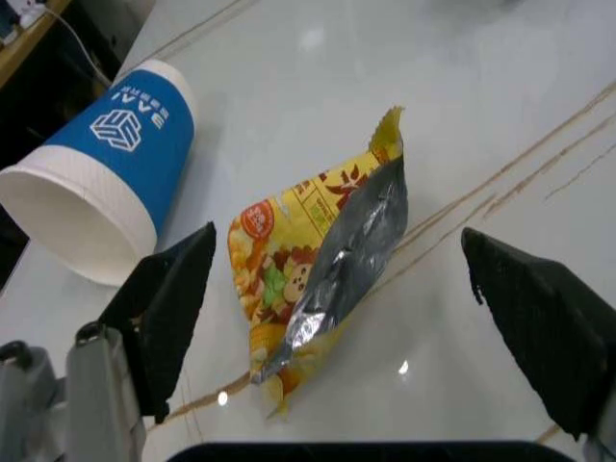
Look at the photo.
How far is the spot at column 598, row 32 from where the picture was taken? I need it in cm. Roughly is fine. 17
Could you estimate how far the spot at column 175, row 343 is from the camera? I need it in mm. 91
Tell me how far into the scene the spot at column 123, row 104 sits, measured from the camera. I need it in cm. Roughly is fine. 20
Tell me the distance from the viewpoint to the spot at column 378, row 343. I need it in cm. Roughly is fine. 14
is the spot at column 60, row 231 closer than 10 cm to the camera No
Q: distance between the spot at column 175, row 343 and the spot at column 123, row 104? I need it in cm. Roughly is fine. 17
